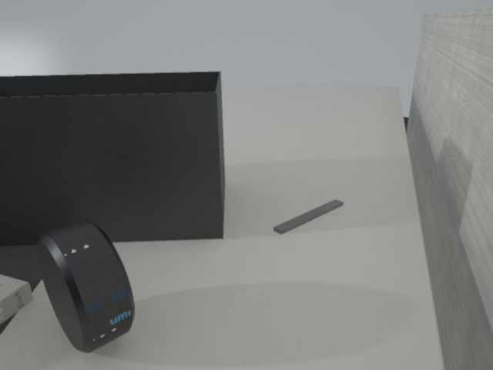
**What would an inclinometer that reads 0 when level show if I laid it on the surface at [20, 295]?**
~90°

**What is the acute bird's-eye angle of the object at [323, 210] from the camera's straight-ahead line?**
~50°

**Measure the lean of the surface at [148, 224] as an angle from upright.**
~0°

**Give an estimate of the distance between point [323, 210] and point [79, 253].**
~28.9 cm

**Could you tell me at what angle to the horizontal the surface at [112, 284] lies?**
~64°

